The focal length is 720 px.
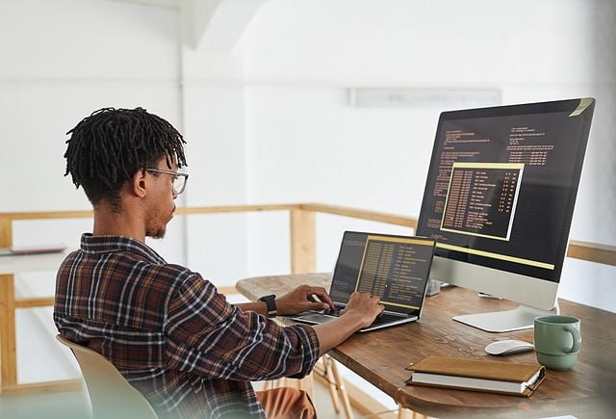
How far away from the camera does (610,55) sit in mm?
274

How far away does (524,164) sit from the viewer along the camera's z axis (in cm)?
144

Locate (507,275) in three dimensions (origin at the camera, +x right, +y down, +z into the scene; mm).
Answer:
(396, 132, 1425)

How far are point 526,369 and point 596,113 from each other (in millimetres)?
803

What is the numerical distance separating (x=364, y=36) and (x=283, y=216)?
1.58m

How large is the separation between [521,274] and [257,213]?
4.06 m

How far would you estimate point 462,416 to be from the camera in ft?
3.10

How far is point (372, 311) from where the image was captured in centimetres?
140

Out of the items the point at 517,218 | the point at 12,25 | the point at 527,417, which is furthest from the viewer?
the point at 12,25

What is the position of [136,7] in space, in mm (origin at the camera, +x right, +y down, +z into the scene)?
(-1186, -1395, 4965)

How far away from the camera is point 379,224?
19.3 ft

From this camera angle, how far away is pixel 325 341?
126 cm

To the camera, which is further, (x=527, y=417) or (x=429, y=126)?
(x=429, y=126)

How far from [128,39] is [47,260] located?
2.16m

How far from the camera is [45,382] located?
3535 millimetres

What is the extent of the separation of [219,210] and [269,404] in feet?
8.26

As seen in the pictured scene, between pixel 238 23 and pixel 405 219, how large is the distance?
8.14 ft

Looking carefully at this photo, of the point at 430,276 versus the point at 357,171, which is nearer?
the point at 430,276

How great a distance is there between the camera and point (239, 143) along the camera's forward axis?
524 cm

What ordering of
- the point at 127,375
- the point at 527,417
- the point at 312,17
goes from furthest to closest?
1. the point at 312,17
2. the point at 127,375
3. the point at 527,417

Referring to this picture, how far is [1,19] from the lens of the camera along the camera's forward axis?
465 centimetres

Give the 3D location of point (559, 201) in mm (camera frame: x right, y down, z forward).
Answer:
(469, -14, 1340)

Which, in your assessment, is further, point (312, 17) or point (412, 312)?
point (312, 17)
